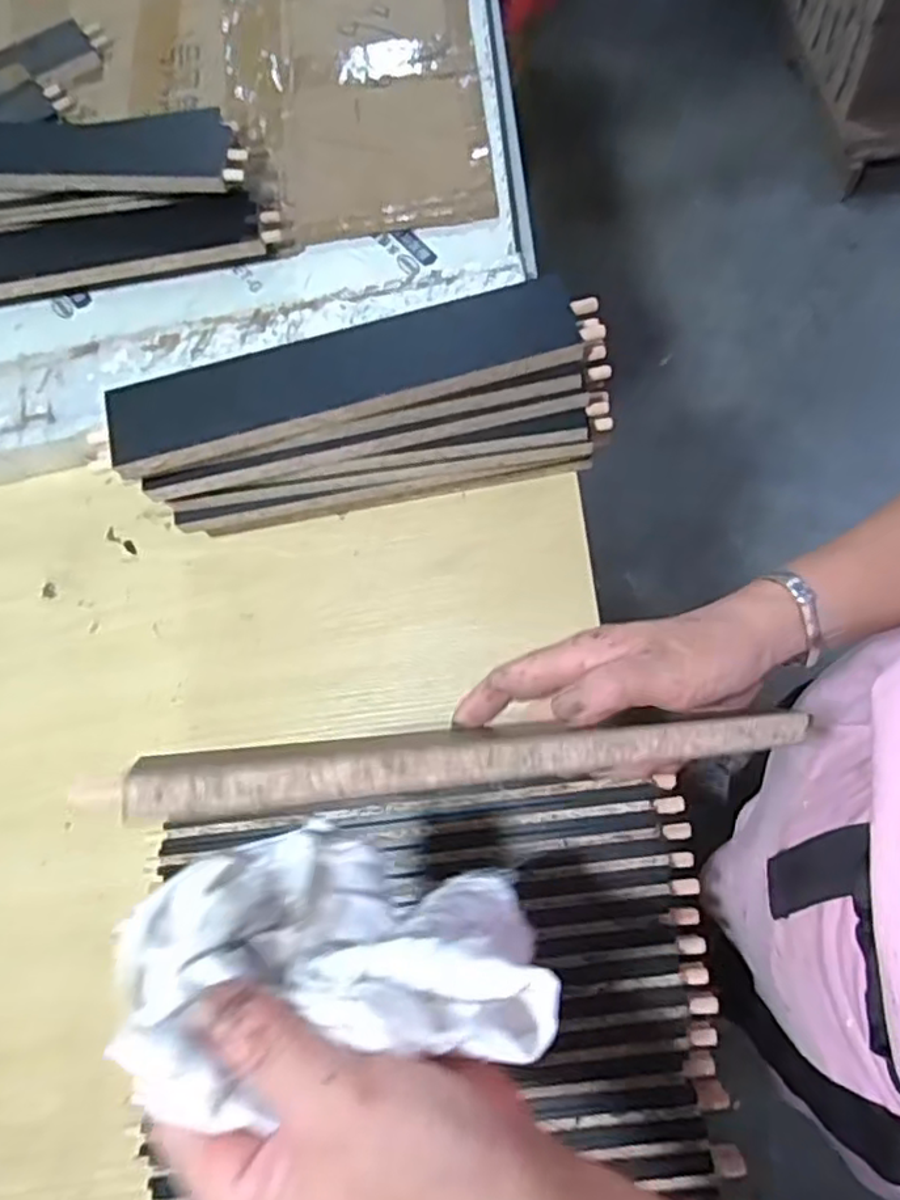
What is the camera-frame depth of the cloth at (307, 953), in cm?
27.8
